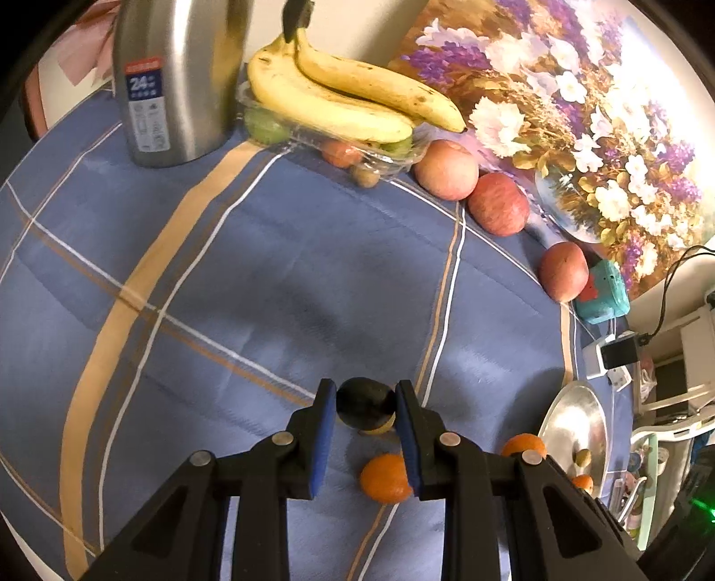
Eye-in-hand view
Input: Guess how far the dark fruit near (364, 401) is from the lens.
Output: 11.0 centimetres
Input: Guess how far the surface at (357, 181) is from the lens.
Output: 23.2 centimetres
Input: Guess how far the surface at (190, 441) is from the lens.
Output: 13.3 centimetres
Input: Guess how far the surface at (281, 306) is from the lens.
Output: 18.2 centimetres
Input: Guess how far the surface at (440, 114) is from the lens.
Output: 19.3 centimetres
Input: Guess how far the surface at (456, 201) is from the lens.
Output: 29.3 centimetres
